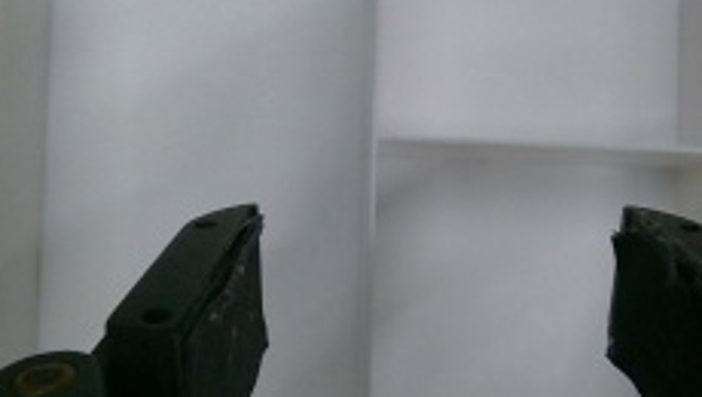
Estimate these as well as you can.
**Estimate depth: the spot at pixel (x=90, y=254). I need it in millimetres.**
154

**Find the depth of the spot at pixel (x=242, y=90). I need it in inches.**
6.2

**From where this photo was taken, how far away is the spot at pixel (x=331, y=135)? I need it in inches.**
6.2

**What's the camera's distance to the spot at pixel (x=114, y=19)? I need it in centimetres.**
15.7

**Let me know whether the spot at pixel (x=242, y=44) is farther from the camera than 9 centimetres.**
yes

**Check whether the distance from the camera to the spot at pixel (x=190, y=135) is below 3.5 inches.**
no

